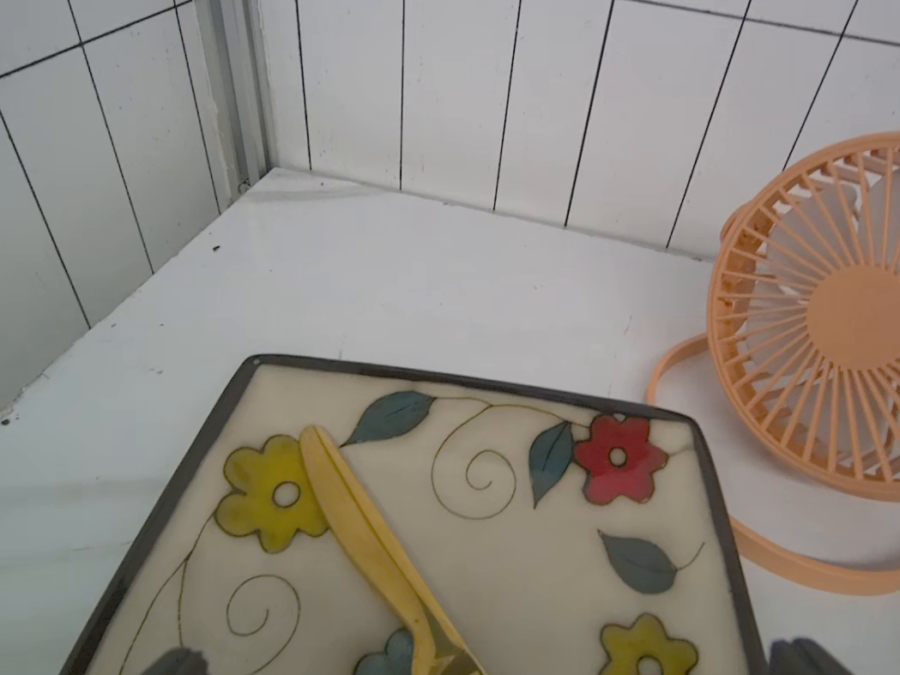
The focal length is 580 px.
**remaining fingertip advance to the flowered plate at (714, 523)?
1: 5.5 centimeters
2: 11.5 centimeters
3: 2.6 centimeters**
2

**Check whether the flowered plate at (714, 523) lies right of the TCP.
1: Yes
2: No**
1

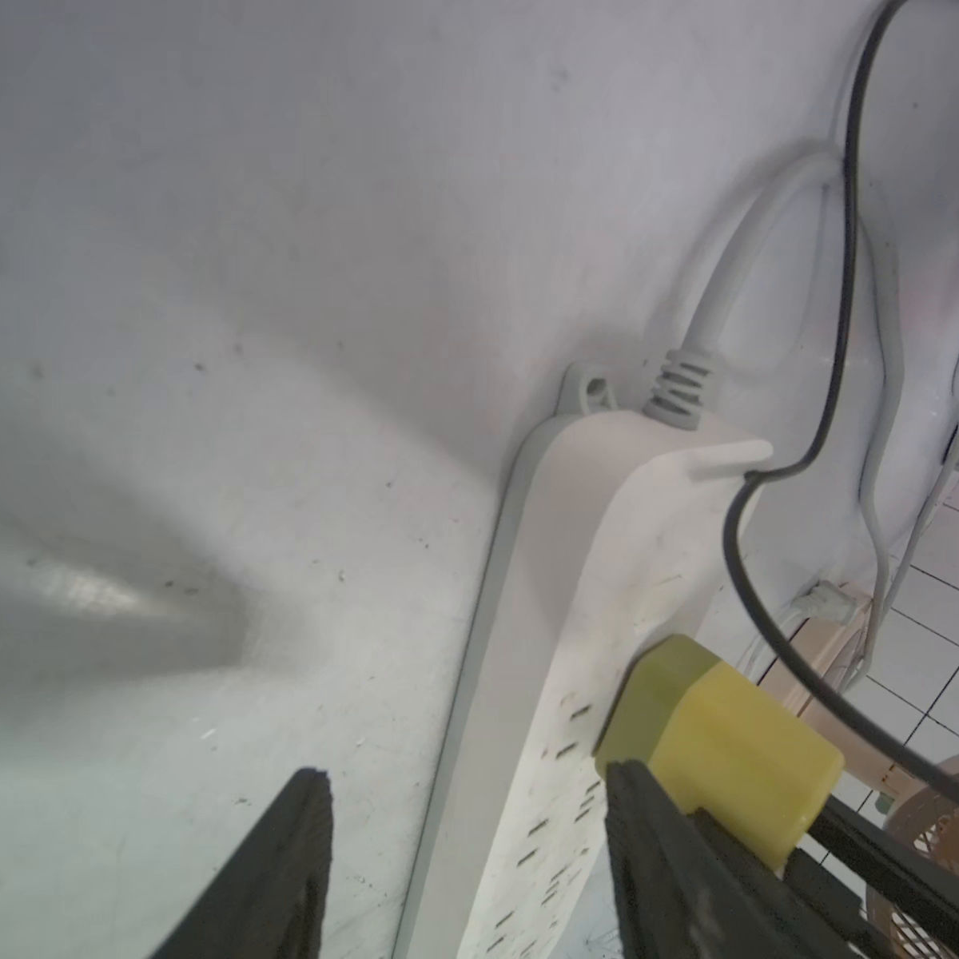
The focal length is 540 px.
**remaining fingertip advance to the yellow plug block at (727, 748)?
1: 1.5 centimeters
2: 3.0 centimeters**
2

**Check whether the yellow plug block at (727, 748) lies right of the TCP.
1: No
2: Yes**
2

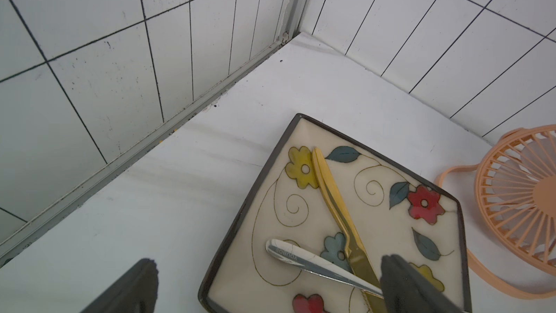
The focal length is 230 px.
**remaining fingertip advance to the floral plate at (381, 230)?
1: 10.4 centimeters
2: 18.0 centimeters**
1

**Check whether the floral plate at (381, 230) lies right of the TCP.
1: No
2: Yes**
2

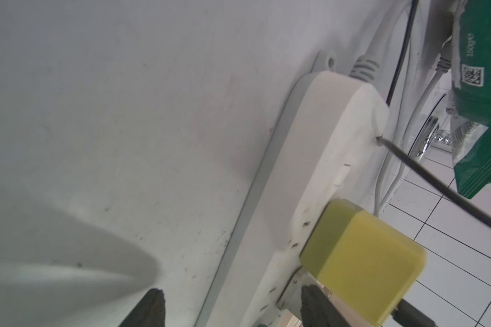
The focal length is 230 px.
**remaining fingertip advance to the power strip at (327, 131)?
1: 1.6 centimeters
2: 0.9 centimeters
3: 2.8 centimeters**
3

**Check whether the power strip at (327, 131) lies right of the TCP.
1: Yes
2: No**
1

